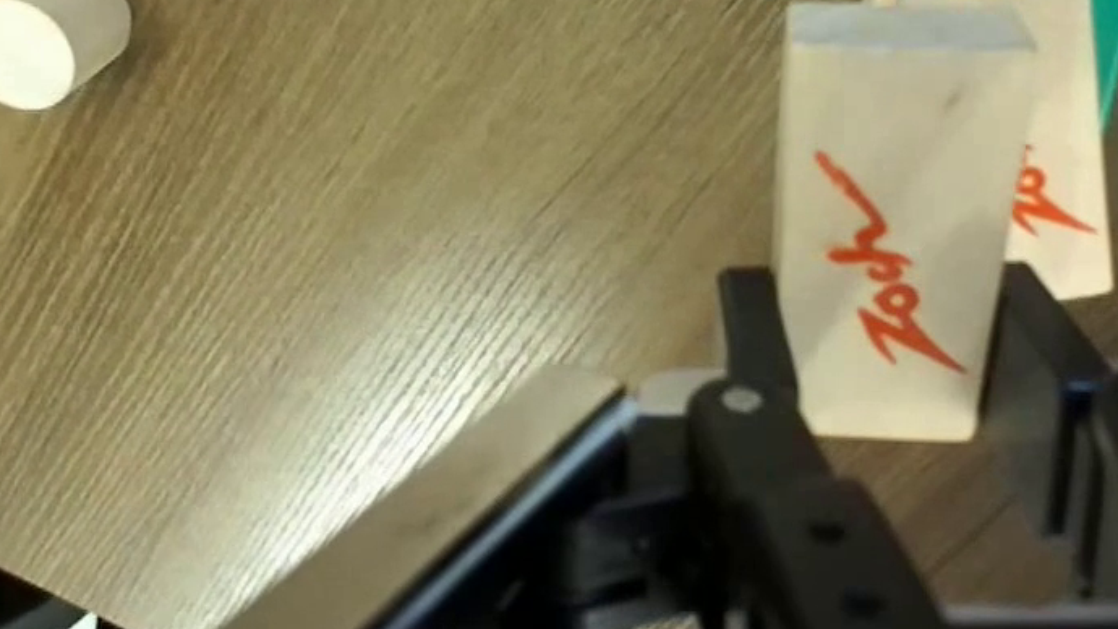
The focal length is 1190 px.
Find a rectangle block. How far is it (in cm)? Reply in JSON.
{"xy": [908, 159], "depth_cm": 15.1}
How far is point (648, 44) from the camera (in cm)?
30.2
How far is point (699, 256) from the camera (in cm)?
33.1
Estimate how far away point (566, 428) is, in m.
0.116
